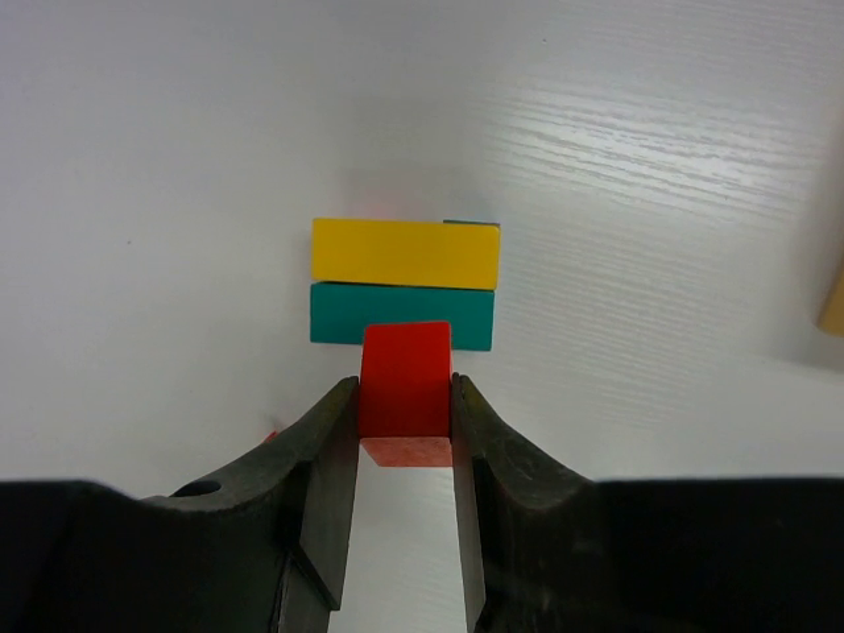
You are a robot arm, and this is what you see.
- Measured from the red block at (405, 372), is the yellow bar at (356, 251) up or down in the camera frame?
= up
- Does the yellow bar span less than 0.01 meters in width? True or false?
= false
